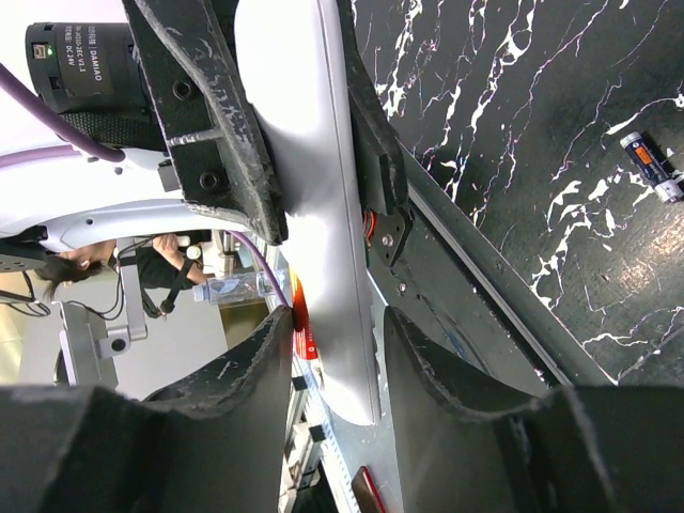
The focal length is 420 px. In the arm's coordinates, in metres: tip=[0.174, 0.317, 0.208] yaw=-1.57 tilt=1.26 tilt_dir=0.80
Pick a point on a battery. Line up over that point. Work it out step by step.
Battery: pixel (668, 191)
Going straight down, the gripper lands at: (663, 273)
Error right in the image ≈ 0.004 m
Error up in the image ≈ 0.044 m
Image right, in the arm's axes = (cos(yaw), sin(yaw)) = (cos(-1.57), sin(-1.57)) = (0.001, -1.000)
Image up, in the arm's axes = (-sin(yaw), cos(yaw)) = (1.000, 0.001)
Move = error right × image right + error up × image up = 0.004 × (0.001, -1.000) + 0.044 × (1.000, 0.001) = (0.044, -0.004) m
Goal = tip + move = (0.174, 0.317) + (0.044, -0.004) = (0.218, 0.313) m
Length of the move = √(0.044² + (-0.004)²) = 0.044 m
Lined up to begin with (within 0.02 m)? 0.044 ≥ 0.02, so no
